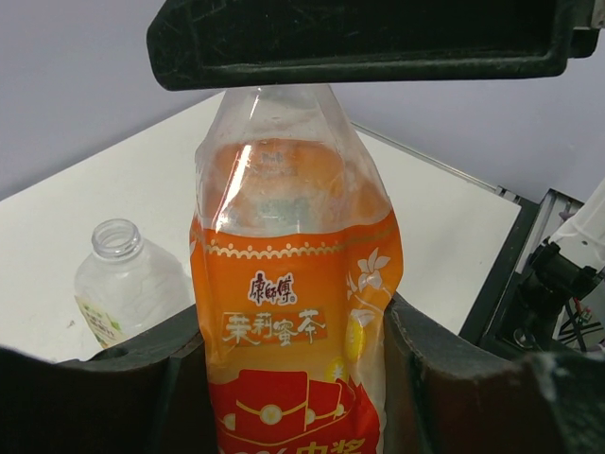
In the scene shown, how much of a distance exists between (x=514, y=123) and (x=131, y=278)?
2.392 feet

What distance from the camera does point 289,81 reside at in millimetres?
85

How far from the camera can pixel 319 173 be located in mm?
92

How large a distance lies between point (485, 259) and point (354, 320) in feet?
2.123

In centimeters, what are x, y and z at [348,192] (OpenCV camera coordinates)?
(1.1, -0.8, 9.6)

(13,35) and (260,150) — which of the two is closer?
(260,150)

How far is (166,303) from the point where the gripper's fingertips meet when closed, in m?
0.289

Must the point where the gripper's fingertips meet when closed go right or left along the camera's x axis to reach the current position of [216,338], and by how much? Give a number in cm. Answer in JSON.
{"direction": "left", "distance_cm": 2.2}

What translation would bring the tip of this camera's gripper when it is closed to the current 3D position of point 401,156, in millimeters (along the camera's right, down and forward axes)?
(204, -166, 698)

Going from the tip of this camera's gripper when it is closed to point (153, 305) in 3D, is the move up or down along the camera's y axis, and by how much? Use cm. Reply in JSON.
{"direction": "down", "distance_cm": 5.4}

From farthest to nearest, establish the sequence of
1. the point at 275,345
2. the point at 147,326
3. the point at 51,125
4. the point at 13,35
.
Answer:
the point at 51,125 → the point at 13,35 → the point at 147,326 → the point at 275,345

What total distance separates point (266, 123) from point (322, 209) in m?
0.024

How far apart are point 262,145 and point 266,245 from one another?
2.3cm

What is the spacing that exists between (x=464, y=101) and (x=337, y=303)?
32.39 inches

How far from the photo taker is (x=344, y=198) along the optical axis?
9.4cm

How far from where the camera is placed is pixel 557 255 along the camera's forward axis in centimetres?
49.6

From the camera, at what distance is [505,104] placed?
755 mm

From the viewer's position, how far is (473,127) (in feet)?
2.688

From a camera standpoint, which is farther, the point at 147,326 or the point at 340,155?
the point at 147,326

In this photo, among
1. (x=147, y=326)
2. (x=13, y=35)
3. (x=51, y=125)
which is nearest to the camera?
(x=147, y=326)

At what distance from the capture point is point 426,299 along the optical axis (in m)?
0.602

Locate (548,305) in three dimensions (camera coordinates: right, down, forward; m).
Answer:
(0.354, 0.112, 0.564)

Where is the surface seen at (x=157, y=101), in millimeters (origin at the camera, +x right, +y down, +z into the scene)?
(-291, -253, 843)

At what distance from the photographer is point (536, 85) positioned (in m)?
0.704

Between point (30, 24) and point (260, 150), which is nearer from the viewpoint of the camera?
point (260, 150)

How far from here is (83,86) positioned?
70.4 cm

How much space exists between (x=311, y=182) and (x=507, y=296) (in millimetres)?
619
